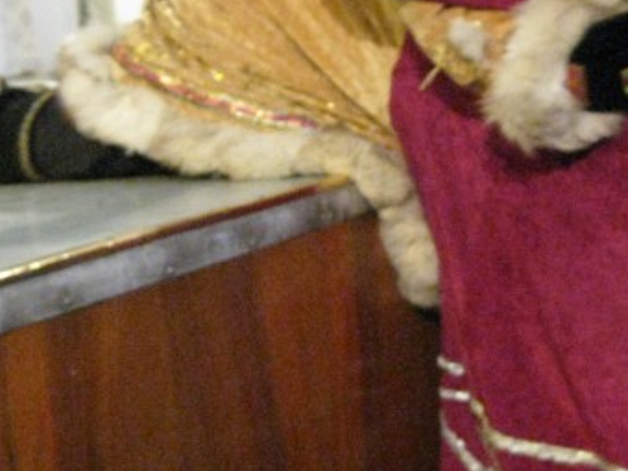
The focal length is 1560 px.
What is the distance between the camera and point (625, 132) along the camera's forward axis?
1655mm

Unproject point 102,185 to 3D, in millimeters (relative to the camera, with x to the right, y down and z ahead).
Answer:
(-297, -71, 2229)

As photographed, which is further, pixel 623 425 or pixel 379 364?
pixel 379 364

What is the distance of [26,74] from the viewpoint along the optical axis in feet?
14.9

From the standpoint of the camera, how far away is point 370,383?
2057 millimetres

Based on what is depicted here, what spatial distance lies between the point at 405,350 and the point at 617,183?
535 mm

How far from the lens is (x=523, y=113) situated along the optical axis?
5.33 ft

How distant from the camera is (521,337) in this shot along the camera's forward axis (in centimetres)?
177

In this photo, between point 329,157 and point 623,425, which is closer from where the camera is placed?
point 623,425

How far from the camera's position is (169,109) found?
2.21 meters

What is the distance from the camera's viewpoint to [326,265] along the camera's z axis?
199 cm

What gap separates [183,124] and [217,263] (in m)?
0.42

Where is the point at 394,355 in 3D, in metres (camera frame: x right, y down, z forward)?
(0.11, 0.16, 2.09)

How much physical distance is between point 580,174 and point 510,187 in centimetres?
9

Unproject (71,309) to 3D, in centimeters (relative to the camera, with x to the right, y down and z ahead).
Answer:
(-24, 7, 160)

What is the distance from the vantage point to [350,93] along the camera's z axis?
6.80 feet

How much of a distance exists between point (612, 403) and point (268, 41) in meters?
0.75

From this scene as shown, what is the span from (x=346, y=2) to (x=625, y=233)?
58 cm

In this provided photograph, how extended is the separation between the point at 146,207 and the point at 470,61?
448 millimetres

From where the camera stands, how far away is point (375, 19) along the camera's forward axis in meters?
2.03

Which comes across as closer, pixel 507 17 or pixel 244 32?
pixel 507 17
